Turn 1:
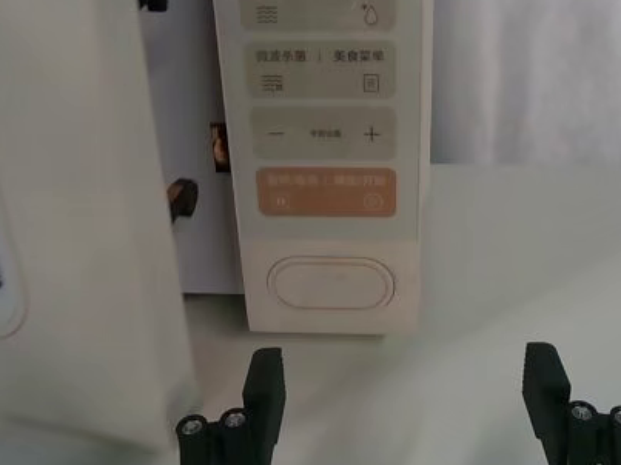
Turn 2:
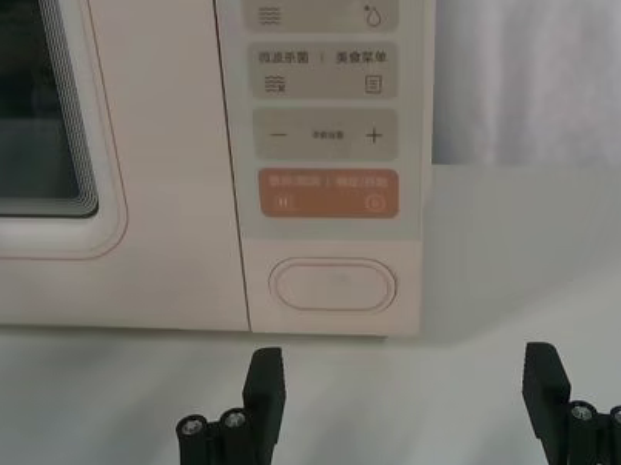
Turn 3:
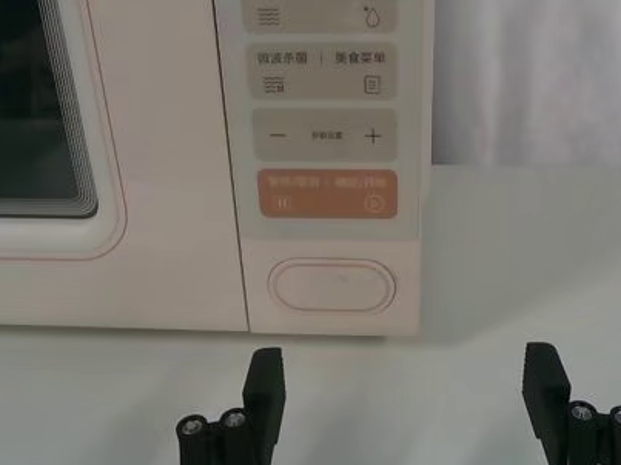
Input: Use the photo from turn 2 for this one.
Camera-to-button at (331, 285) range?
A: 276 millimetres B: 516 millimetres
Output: A
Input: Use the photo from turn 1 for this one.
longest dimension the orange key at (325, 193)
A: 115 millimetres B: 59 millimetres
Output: B
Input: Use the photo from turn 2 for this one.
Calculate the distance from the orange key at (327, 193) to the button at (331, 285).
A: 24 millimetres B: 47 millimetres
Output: B
